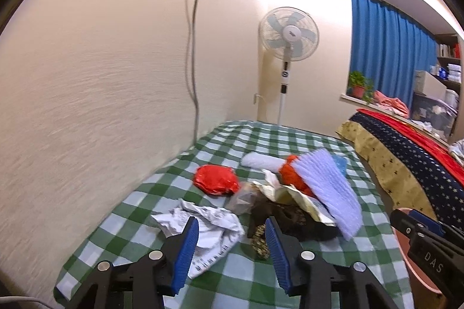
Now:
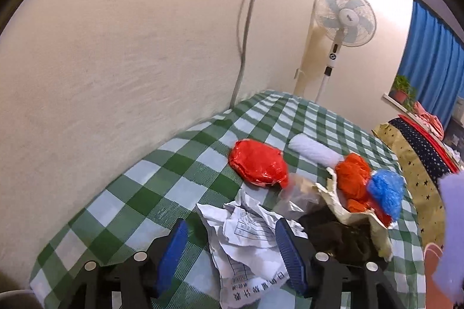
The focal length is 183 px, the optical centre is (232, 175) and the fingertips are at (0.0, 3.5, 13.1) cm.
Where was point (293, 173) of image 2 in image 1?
[244, 181]
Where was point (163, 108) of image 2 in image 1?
[143, 153]
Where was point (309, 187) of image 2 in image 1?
[249, 186]
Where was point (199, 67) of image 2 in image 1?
[162, 118]
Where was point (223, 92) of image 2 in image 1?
[186, 132]
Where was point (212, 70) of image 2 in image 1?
[173, 118]
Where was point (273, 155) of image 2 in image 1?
[225, 172]
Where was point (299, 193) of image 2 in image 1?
[243, 192]
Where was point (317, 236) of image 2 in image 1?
[255, 215]
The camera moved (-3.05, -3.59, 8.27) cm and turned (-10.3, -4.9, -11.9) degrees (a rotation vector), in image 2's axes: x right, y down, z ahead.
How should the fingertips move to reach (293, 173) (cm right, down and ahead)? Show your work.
Match in image 1: (244, 181)
Lens distortion: too large to triangulate
Depth ≈ 24.2 cm
Right of the camera ≈ 8.4 cm
Down from the camera ≈ -0.3 cm
Offset = (right, down, depth) − fingertips = (8.4, -0.3, 24.2) − (0.0, 3.5, 13.1) = (8.4, -3.8, 11.1) cm
Between the fingers? no
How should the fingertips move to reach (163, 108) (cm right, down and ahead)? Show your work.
Match in image 1: (143, 153)
Lens distortion: too large to triangulate
Depth ≈ 20.1 cm
Right of the camera ≈ -8.4 cm
Down from the camera ≈ -8.2 cm
Offset = (right, down, depth) − fingertips = (-8.4, -8.2, 20.1) − (0.0, 3.5, 13.1) = (-8.4, -11.7, 7.0) cm
Between the fingers? no
